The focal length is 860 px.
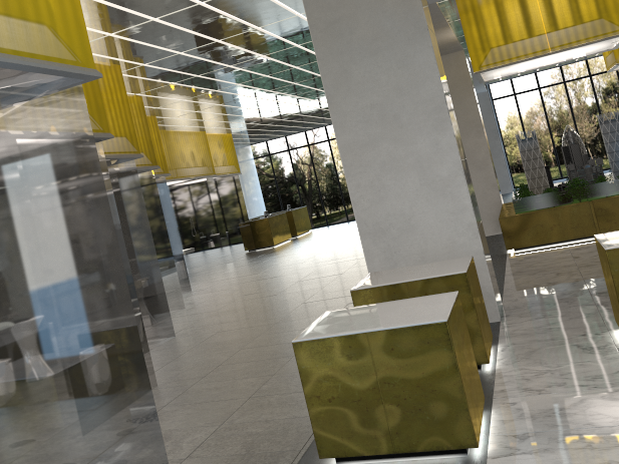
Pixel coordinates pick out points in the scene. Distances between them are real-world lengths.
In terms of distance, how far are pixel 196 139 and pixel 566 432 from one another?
29.7 metres

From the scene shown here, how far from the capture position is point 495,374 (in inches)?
412

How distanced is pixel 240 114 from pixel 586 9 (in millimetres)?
16394

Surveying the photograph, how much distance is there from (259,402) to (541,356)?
320cm

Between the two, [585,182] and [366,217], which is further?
[585,182]

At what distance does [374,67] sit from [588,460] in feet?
24.8

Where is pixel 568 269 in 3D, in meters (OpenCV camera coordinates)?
(4.44, 0.65, 17.49)

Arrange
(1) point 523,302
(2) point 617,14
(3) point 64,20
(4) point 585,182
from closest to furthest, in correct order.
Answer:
(3) point 64,20, (1) point 523,302, (2) point 617,14, (4) point 585,182

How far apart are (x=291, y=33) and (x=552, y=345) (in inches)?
415

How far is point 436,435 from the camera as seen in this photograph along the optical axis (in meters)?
7.69

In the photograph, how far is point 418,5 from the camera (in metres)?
13.3

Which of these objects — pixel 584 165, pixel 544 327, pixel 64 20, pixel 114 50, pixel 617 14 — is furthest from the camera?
pixel 584 165

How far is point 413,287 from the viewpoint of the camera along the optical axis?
10.6 meters

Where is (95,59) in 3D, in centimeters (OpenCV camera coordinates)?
(-413, -346, 1665)

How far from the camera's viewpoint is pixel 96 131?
40.9 feet

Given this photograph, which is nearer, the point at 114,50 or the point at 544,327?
the point at 544,327

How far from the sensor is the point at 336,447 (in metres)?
7.87

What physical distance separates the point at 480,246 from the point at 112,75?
8.16 metres

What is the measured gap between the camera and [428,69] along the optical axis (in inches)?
527

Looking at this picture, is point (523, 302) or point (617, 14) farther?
point (617, 14)

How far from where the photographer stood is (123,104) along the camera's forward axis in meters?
17.7

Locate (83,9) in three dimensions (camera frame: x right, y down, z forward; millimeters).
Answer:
(-3356, -3438, 12741)

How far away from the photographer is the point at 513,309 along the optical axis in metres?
14.3
